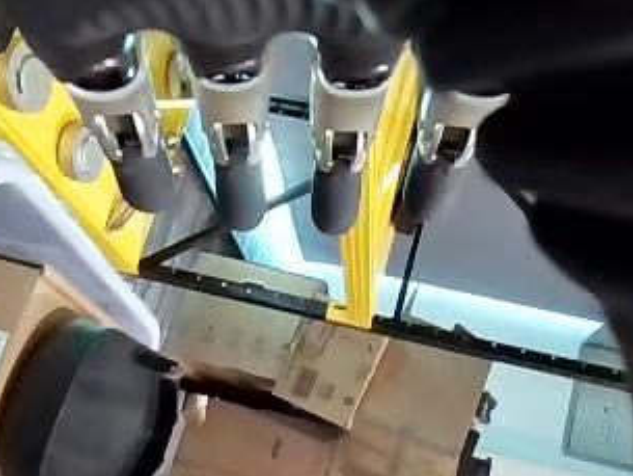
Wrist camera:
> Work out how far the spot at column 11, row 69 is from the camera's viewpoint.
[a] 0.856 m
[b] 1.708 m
a
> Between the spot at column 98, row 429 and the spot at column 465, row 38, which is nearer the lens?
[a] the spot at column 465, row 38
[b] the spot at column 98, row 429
a
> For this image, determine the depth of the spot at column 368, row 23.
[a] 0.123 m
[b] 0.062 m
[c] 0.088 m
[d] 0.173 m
c
